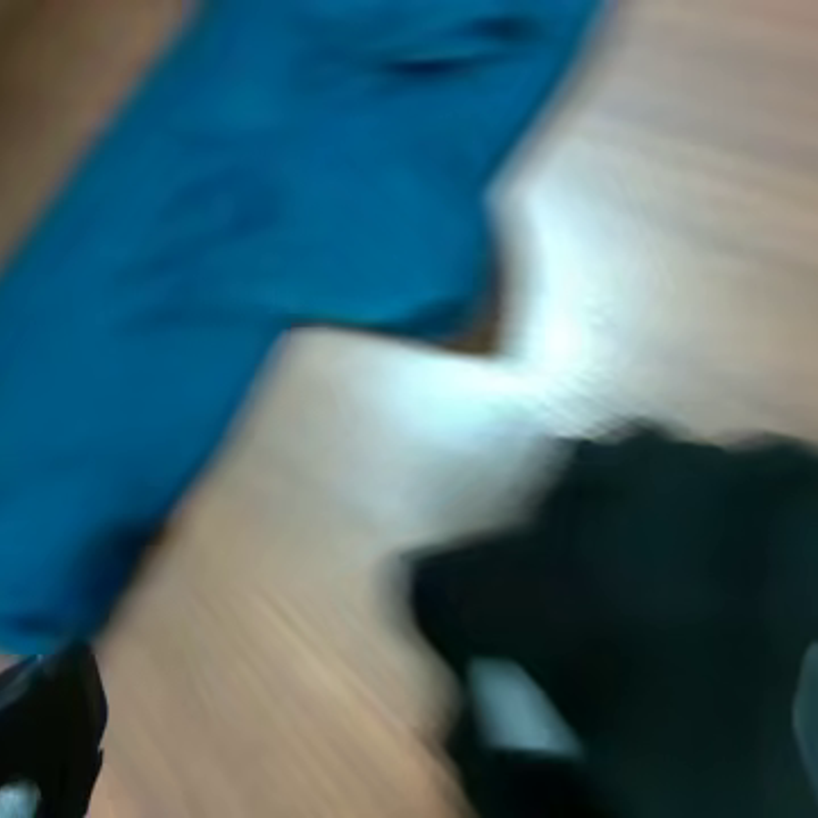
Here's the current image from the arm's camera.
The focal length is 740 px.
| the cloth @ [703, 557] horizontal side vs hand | Right. |
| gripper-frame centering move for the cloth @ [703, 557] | Right 8.5 cm and down 8.9 cm. |
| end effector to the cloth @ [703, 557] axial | 14.9 cm. |
